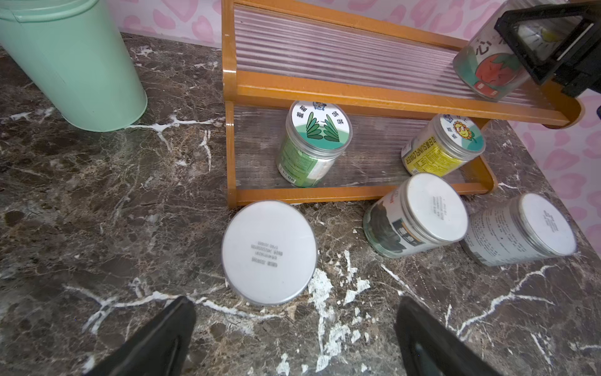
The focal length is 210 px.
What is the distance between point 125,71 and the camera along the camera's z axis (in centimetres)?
25.6

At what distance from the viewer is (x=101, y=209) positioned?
0.24 m

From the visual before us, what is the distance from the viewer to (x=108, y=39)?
22.2 cm

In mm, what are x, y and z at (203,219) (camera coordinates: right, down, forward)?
(-128, 39, 271)

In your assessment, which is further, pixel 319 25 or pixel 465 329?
pixel 465 329

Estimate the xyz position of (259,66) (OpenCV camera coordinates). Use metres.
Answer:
(-0.038, -0.103, 0.189)

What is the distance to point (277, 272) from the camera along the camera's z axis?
17.6 centimetres

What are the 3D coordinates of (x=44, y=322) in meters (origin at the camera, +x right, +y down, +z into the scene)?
(-0.244, 0.120, 0.191)

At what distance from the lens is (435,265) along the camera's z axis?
341mm

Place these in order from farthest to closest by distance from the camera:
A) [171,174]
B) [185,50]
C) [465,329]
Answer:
[185,50] → [465,329] → [171,174]

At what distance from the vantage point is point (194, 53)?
0.39 meters

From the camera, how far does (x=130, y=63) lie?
0.27 m

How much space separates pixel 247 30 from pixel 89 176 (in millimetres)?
255

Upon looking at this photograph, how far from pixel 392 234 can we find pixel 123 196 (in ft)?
1.13

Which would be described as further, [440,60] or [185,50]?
[185,50]

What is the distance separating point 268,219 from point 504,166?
0.60 m

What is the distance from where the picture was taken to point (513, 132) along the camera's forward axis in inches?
23.15

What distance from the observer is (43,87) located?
0.733ft

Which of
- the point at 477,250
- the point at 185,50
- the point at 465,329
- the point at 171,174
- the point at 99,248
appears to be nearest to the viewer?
the point at 99,248

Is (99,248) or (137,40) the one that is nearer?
(99,248)

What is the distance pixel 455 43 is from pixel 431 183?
0.21 meters

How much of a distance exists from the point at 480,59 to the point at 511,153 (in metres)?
0.42

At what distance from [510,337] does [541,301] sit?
108mm
